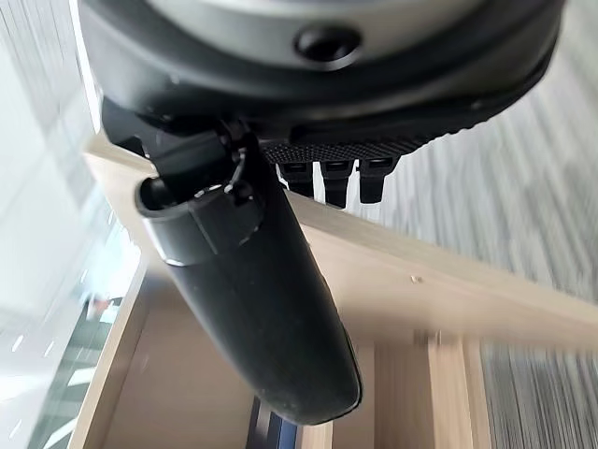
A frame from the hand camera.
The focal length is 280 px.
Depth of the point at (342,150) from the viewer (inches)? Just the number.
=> 3.0
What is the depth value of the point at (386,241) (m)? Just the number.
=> 0.123
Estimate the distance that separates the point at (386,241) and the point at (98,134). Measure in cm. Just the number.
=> 12.1
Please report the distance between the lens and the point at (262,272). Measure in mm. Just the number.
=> 65
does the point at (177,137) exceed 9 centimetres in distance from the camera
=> No.
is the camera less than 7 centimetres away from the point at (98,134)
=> No.
